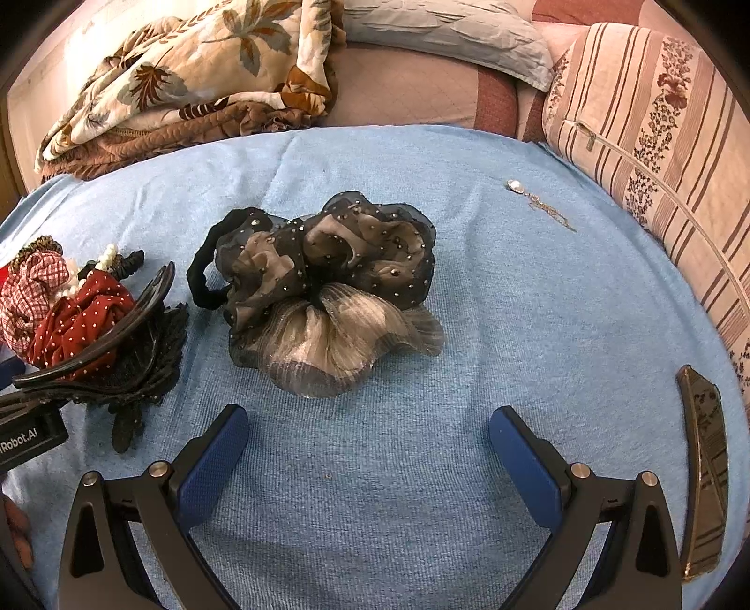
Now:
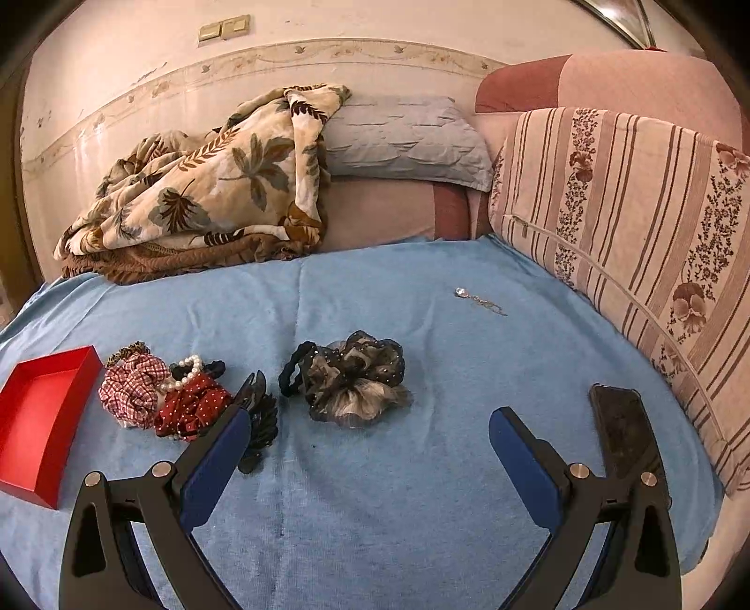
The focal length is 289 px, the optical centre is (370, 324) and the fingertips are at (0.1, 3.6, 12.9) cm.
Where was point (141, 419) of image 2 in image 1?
[24, 348]
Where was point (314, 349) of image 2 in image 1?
[254, 218]
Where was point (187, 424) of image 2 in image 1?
[53, 353]
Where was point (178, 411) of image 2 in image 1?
[49, 332]
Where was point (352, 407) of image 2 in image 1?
[309, 351]
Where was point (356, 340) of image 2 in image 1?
[342, 209]
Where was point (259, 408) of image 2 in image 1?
[154, 329]
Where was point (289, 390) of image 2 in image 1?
[210, 297]
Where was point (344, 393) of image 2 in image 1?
[298, 315]
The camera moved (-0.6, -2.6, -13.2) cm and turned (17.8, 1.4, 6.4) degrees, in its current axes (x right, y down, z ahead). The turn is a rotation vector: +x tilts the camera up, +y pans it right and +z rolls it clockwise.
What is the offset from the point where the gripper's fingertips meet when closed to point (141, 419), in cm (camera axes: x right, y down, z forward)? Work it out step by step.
Match in image 1: (24, 348)
Lens distortion: too large to triangulate
Estimated depth ≈ 18.4 cm
Right of the camera ≈ -20.2 cm
Down from the camera ≈ 8.4 cm
From the fingertips = (right, down, depth) − fingertips = (-20.2, 8.4, 18.4) − (0.1, 3.6, 12.9) = (-20.3, 4.8, 5.5) cm
Would the fingertips close on that exact spot? no
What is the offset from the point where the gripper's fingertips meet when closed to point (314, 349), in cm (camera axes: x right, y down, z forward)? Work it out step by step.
Match in image 1: (254, 218)
Lens distortion: too large to triangulate
Estimated depth ≈ 25.8 cm
Right of the camera = (x − centre x) × depth ÷ focal length = (314 − 370) × 25.8 ÷ 289 = -5.0 cm
Down from the camera = (y − centre y) × depth ÷ focal length = (349 − 324) × 25.8 ÷ 289 = 2.2 cm
From the fingertips = (right, down, depth) − fingertips = (-5.0, 2.2, 25.8) − (0.1, 3.6, 12.9) = (-5.1, -1.4, 12.9) cm
Would the fingertips close on that exact spot? no
